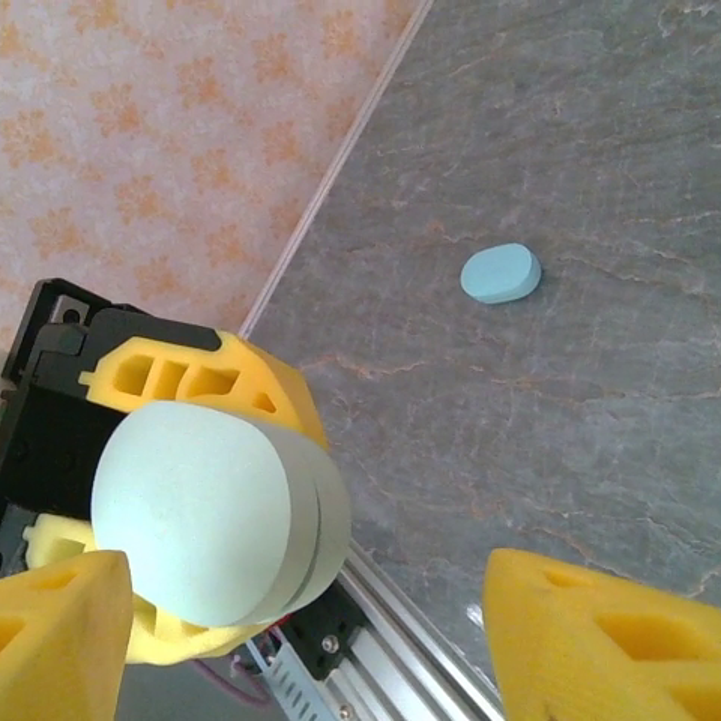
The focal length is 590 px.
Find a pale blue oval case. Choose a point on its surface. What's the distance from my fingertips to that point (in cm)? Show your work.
Where the fingertips would meet: pixel (307, 576), depth: about 9.3 cm
Pale blue oval case: pixel (500, 274), depth: about 44.9 cm
Forward = object depth - fingertip depth = 44.9 - 9.3 = 35.6 cm
Right of the fingertips: about 15.0 cm
Down from the fingertips: about -9.8 cm
Distance = sqrt(forward^2 + right^2 + down^2) = sqrt(35.6^2 + 15.0^2 + (-9.8)^2) = 39.9 cm
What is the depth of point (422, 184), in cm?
56.9
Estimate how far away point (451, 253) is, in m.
0.52
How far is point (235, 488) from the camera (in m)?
0.11
